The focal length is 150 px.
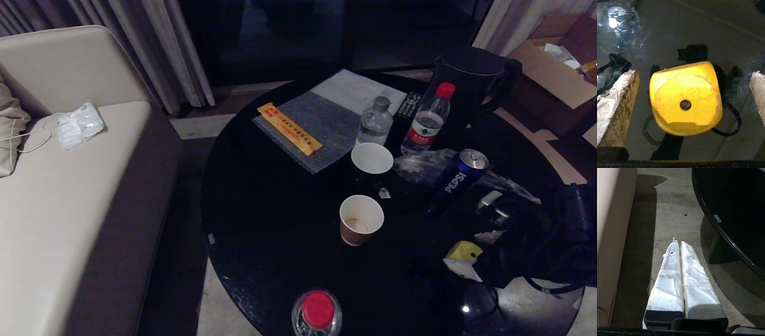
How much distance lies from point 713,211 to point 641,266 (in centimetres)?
48.6

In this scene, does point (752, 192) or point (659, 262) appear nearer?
point (752, 192)

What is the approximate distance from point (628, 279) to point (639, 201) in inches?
21.39

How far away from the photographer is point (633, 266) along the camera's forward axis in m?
0.748

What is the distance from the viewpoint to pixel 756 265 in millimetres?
340

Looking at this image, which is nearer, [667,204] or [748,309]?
[748,309]

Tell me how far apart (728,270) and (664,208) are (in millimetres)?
546

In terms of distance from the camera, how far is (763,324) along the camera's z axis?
702 millimetres

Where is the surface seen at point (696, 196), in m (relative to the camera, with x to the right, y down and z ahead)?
(0.043, -0.155, 0.437)

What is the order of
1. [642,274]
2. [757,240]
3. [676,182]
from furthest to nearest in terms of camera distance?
1. [676,182]
2. [642,274]
3. [757,240]

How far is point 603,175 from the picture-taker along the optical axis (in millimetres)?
408

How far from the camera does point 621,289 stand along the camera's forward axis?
67.4cm

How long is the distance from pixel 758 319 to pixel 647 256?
60.5 cm

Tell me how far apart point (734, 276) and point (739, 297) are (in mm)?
110

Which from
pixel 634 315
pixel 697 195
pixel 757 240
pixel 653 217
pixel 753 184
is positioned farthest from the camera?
pixel 653 217

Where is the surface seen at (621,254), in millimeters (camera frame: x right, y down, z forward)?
(-223, 9, 541)

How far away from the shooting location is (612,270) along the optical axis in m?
0.440

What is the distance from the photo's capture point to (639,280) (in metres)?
0.716

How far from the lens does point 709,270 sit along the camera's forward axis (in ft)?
2.593

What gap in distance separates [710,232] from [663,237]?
0.289 meters

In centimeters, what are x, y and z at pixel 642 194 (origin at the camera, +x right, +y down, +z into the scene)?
(-26.6, -39.5, 102.0)

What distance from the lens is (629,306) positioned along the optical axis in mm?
641

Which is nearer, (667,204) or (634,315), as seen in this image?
(634,315)
